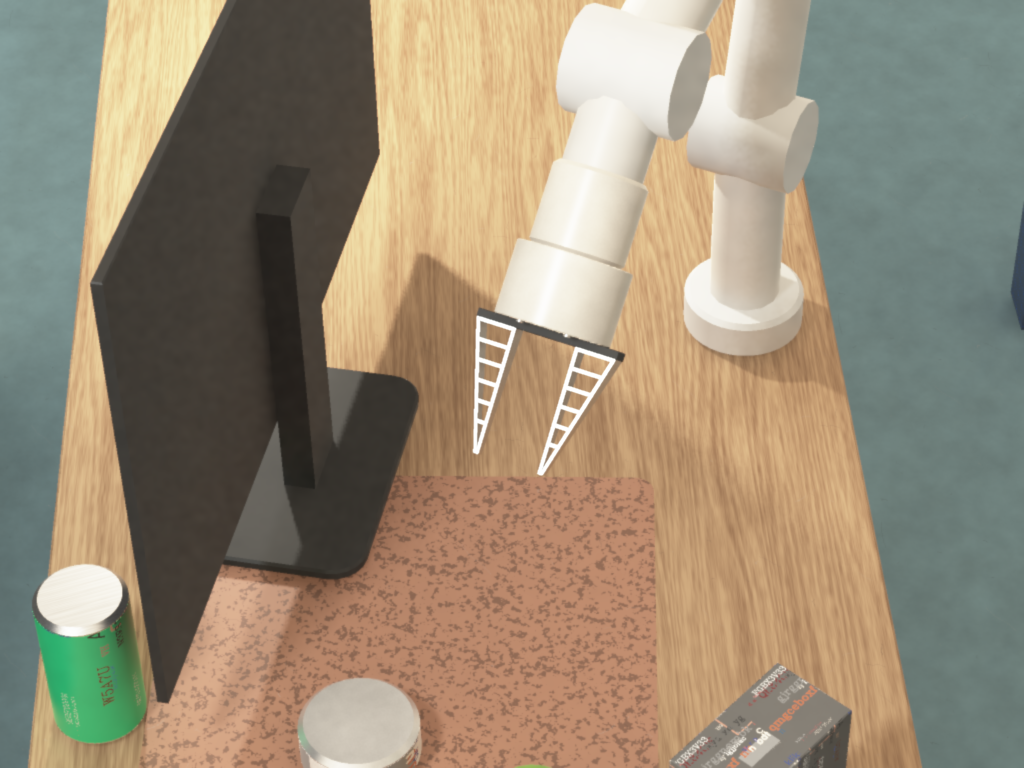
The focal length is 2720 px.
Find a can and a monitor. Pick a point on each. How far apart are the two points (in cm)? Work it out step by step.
Can: pixel (360, 726), depth ≈ 187.7 cm
Monitor: pixel (247, 321), depth ≈ 192.2 cm
Gap across the image ≈ 29.3 cm
Depth gap = 192.2 − 187.7 = 4.5 cm
Total distance = √(gap across the image² + depth gap²) = √(29.3² + 4.5²) = 29.6 cm
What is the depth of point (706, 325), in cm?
218.8
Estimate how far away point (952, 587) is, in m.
3.224
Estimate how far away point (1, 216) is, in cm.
375.9
